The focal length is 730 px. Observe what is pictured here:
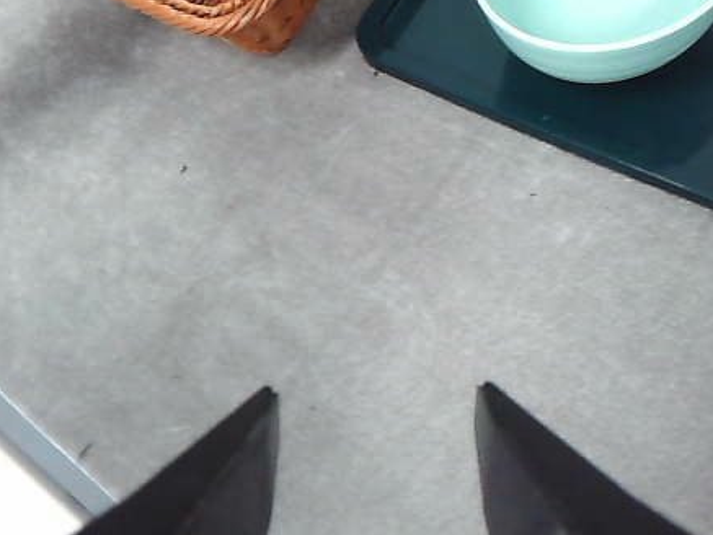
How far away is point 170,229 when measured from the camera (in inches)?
15.97

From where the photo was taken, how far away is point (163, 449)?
355 millimetres

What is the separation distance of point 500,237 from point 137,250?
7.77 inches

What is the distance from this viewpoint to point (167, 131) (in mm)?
436

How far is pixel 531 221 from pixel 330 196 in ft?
0.343

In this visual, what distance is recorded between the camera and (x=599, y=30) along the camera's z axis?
0.366 m

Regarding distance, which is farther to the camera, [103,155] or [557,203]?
[103,155]

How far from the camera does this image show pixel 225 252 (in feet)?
1.274

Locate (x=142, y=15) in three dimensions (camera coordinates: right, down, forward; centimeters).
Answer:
(-14.1, -16.6, 48.3)

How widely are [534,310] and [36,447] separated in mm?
253

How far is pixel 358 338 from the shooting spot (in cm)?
34.7

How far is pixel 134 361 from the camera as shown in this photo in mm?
379

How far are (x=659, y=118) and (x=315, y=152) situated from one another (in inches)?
6.86

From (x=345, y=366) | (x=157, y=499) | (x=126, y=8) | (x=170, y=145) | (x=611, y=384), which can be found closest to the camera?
(x=157, y=499)

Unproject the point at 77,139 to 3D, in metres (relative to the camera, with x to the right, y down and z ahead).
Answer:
(-0.171, -0.079, 0.455)

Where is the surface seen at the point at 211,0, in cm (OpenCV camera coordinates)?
(-9.1, -16.7, 45.6)

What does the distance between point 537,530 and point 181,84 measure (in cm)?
40.7

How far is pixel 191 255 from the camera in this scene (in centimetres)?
39.5

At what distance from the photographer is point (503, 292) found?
13.14 inches

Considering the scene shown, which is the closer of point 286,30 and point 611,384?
point 611,384

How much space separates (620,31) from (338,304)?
19.6cm

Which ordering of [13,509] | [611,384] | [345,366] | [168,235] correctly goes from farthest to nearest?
[168,235], [13,509], [345,366], [611,384]

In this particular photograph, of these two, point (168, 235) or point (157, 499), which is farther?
point (168, 235)
